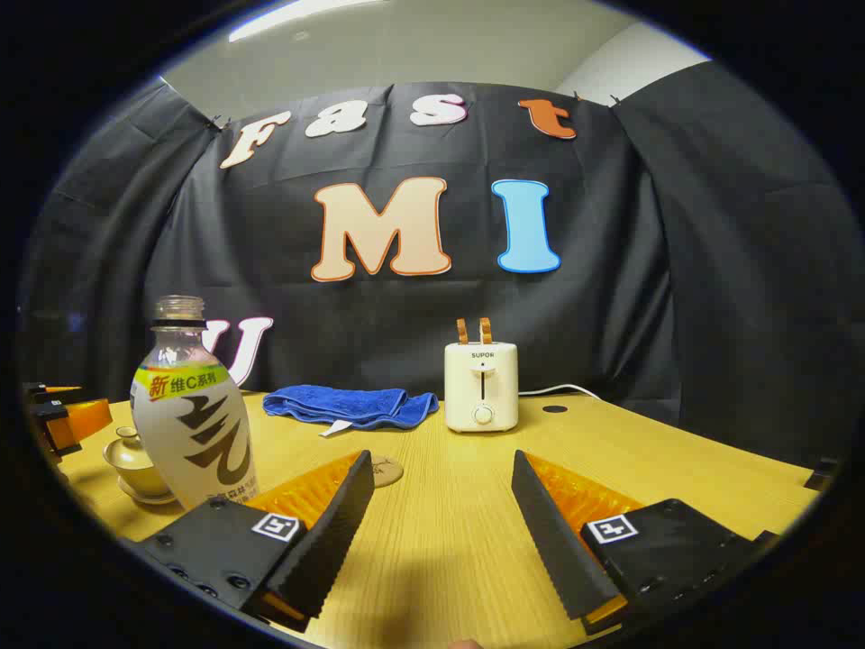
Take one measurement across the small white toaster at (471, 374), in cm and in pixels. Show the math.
True size ≈ 13.9 cm
Edge pixels: (444, 374), (517, 374)
Apparent size = 517 − 444 = 73 px
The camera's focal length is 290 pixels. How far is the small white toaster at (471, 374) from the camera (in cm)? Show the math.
Distance from the camera = focal length × true size ÷ apparent size = 290 × 13.9 ÷ 73 = 55.2 cm
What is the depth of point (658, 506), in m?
0.063
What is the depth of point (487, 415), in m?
0.505
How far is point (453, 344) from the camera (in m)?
0.569
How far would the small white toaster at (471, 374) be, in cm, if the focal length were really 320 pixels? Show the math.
Distance from the camera = focal length × true size ÷ apparent size = 320 × 13.9 ÷ 73 = 60.9 cm
